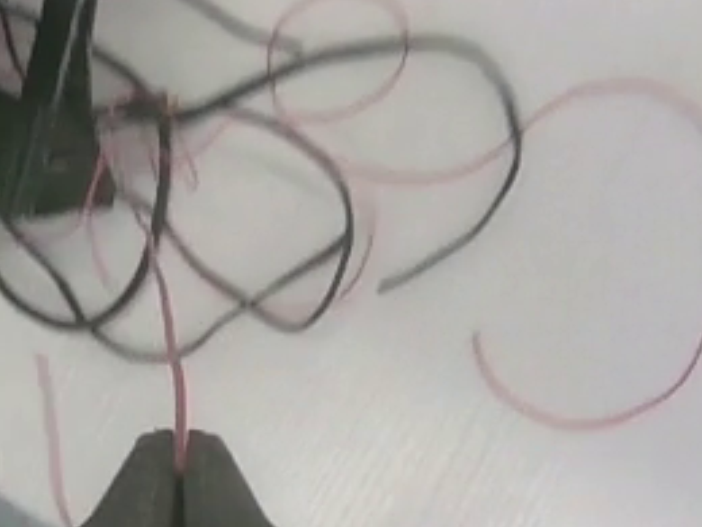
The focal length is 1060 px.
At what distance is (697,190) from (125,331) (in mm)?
278

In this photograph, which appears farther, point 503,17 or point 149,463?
point 503,17

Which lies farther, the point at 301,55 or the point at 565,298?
the point at 301,55

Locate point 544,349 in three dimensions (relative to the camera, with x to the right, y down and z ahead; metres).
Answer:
(0.087, 0.040, 0.502)

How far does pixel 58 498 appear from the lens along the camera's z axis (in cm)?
49.8

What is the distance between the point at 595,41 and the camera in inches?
21.33

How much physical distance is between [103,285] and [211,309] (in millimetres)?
58

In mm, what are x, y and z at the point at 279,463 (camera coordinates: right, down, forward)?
(-34, 95, 495)

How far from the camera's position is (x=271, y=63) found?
1.815 ft

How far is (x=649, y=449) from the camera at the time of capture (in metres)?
0.49

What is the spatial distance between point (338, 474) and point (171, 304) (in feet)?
0.39

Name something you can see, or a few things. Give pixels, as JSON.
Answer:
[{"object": "red wire", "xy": [174, 355]}]

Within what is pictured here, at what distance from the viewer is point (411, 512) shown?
19.10 inches

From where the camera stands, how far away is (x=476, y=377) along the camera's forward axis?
1.641 ft

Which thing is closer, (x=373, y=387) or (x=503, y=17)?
(x=373, y=387)

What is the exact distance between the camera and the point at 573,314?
505 millimetres

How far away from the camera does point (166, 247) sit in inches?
20.84

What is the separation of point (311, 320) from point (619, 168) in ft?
0.53
